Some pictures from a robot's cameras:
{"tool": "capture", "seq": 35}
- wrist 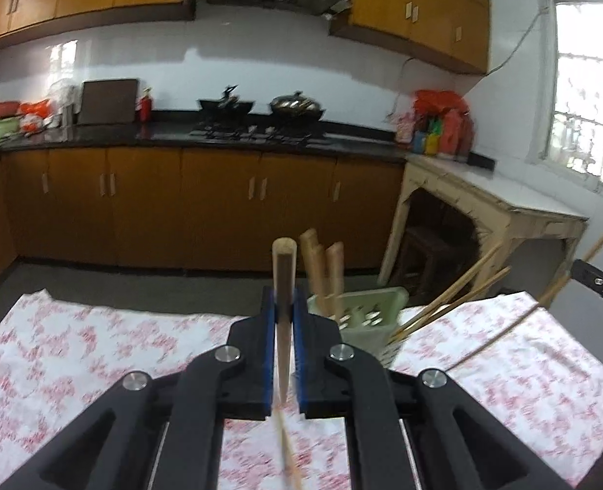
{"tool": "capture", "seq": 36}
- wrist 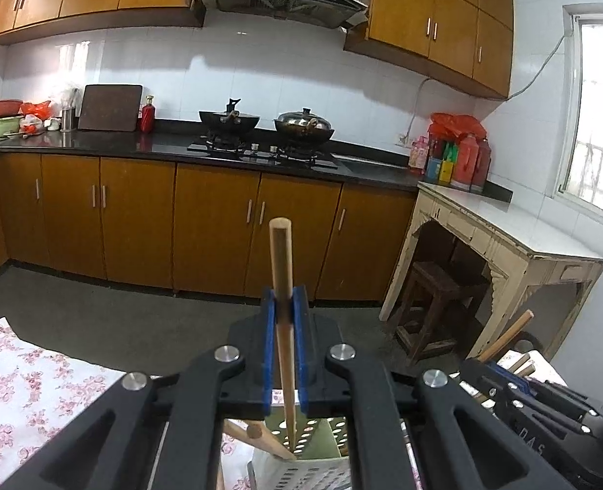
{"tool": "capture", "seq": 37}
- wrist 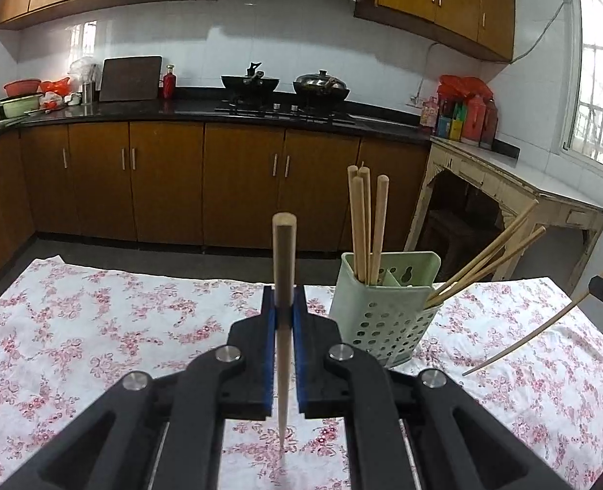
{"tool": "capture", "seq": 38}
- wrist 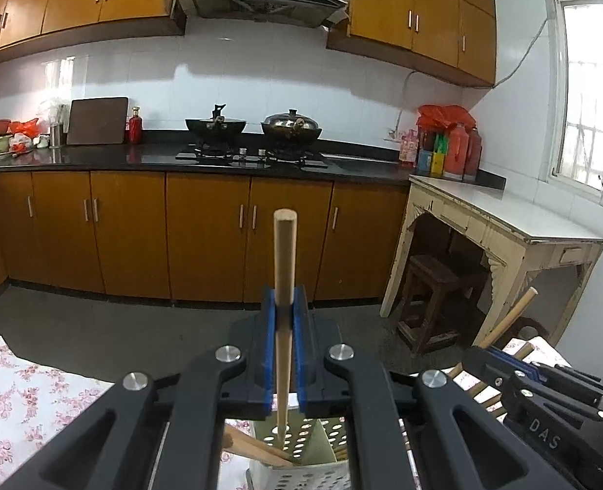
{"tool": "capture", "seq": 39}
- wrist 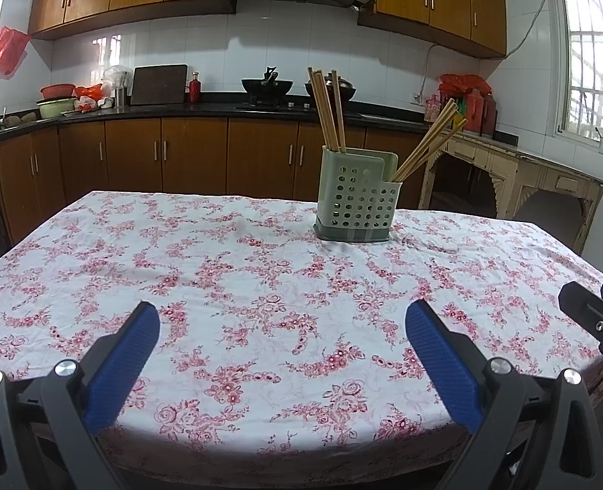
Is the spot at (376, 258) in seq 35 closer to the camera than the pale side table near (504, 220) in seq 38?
No.
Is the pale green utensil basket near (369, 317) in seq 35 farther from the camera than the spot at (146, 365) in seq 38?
No.
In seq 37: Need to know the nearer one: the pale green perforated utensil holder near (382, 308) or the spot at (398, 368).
The pale green perforated utensil holder near (382, 308).
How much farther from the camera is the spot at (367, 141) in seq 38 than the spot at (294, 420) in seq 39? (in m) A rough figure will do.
1.7 metres.
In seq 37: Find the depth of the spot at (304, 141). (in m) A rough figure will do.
1.4 metres.
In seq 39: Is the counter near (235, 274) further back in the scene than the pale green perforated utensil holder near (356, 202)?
No.
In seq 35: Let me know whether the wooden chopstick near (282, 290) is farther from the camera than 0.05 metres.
Yes.
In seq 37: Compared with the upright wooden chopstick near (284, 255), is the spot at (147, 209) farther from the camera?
Yes.
